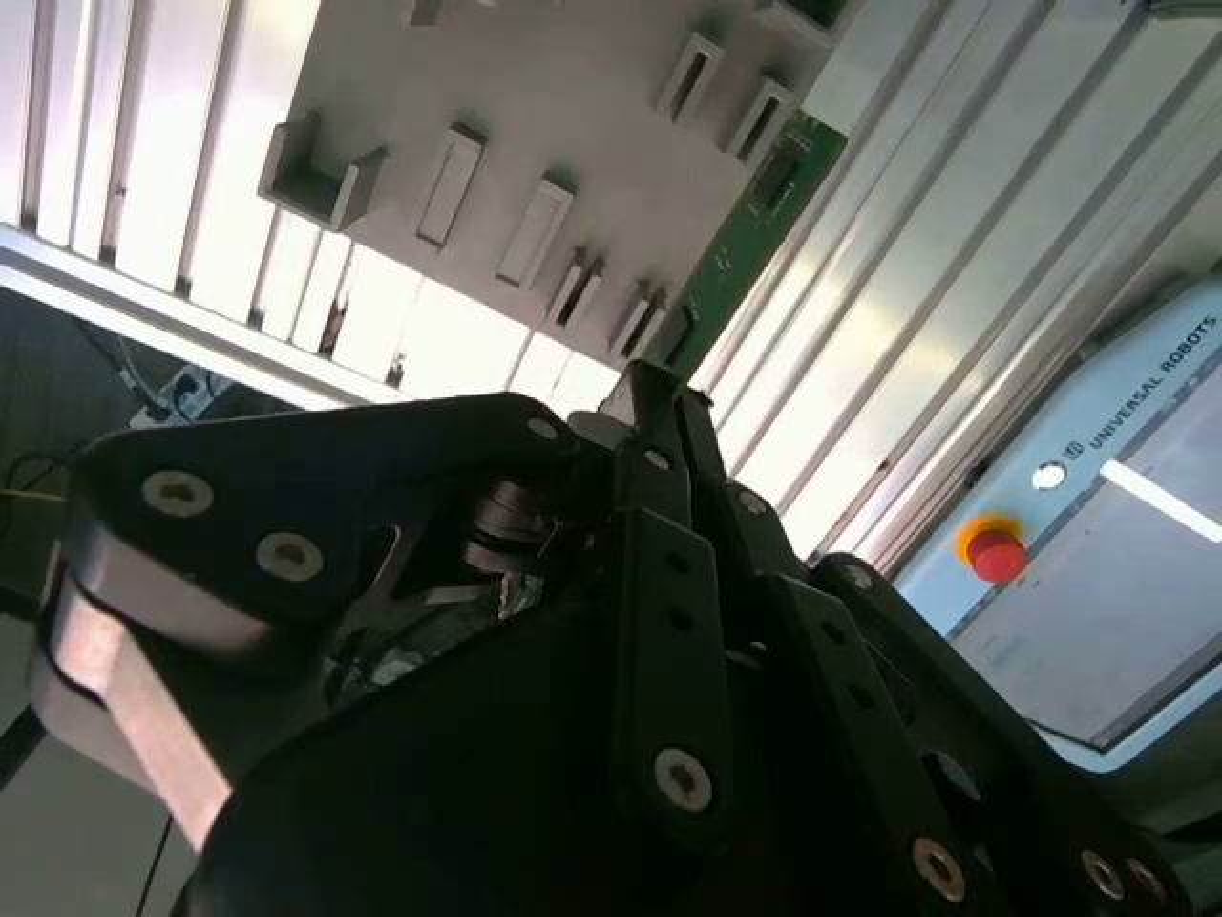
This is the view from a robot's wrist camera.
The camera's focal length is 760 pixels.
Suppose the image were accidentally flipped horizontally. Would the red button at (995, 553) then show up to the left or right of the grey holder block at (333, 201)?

Left

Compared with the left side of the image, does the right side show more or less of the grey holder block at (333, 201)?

Less

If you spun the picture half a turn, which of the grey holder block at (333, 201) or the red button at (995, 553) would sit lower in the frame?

The grey holder block

